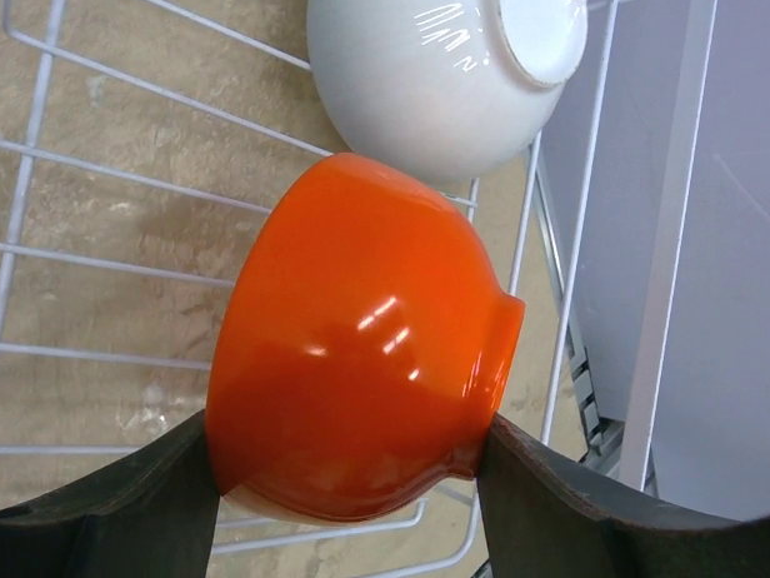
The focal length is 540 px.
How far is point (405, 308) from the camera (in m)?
0.116
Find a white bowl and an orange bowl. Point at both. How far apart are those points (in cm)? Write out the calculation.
White bowl: pixel (448, 53), depth ≈ 18.0 cm
Orange bowl: pixel (370, 328), depth ≈ 11.3 cm
Difference in the image plane ≈ 9.0 cm
Depth difference = 18.0 - 11.3 = 6.7 cm
Straight-line distance = √(difference in the image plane² + depth difference²) = √(9.0² + 6.7²) = 11.2 cm
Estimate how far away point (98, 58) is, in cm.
19.1
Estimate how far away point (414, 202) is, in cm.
13.2
